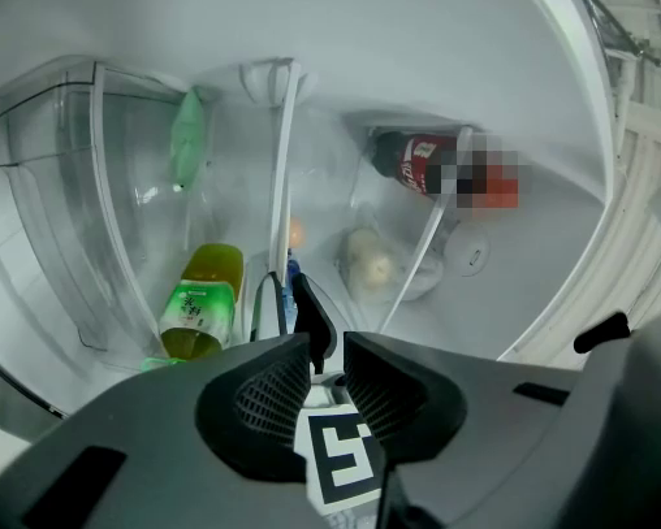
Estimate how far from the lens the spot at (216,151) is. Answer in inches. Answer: That's 13.6 in.
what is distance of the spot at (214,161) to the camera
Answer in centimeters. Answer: Looks like 35.5 cm.
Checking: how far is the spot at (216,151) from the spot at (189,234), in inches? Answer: I get 8.0 in.
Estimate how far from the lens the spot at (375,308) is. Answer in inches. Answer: Roughly 18.1 in.
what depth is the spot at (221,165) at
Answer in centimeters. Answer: I'd say 36.5 cm.
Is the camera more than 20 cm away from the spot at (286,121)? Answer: no
